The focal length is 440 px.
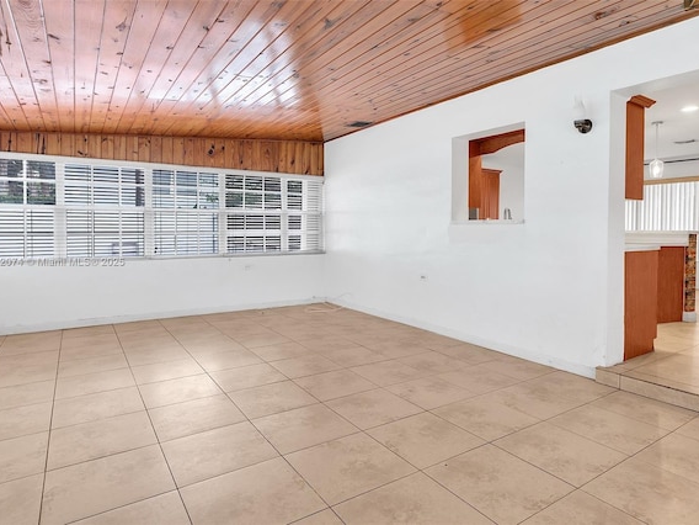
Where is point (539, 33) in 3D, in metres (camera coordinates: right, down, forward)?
(1.26, -1.51, 2.90)

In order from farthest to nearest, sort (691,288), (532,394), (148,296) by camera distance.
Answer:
(148,296) > (691,288) > (532,394)

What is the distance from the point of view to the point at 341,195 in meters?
6.58

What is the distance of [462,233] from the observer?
452 centimetres

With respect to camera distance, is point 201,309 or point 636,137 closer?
point 636,137

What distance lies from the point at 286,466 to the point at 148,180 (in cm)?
480

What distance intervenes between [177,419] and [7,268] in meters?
3.70

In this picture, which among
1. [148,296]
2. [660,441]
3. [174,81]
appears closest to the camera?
[660,441]

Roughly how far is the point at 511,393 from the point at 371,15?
2.62 m

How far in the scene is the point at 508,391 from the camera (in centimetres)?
312

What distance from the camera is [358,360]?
3.90m

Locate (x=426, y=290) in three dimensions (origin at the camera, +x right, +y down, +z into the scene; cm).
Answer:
(87, 31, 500)

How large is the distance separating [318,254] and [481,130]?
3470 millimetres

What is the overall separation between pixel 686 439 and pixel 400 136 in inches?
158

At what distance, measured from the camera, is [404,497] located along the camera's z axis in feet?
6.19

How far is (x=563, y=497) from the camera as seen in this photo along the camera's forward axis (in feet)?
6.14

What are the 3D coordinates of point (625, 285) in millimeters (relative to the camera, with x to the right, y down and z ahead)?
(2138, 177, 3378)

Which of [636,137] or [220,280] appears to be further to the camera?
[220,280]

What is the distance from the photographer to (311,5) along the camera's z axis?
2.49m

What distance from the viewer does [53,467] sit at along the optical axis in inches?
85.4

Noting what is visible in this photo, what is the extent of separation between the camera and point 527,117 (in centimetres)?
377

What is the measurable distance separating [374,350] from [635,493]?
8.32 feet

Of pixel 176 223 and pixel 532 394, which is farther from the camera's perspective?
pixel 176 223
